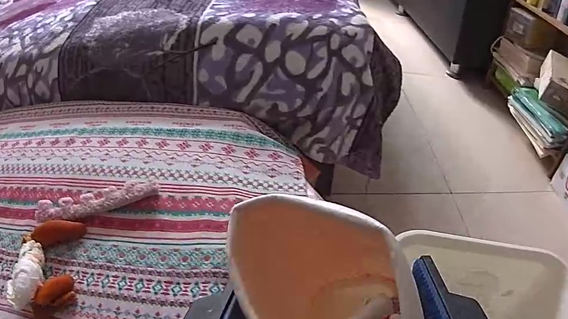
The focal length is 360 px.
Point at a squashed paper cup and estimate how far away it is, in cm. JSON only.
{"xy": [308, 271], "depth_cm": 9.8}
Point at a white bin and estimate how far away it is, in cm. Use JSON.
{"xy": [532, 259], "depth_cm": 35.3}
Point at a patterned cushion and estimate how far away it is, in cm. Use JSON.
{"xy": [166, 258], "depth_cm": 30.1}
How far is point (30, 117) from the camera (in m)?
0.429
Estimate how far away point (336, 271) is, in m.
0.098
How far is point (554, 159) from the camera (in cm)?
87.3
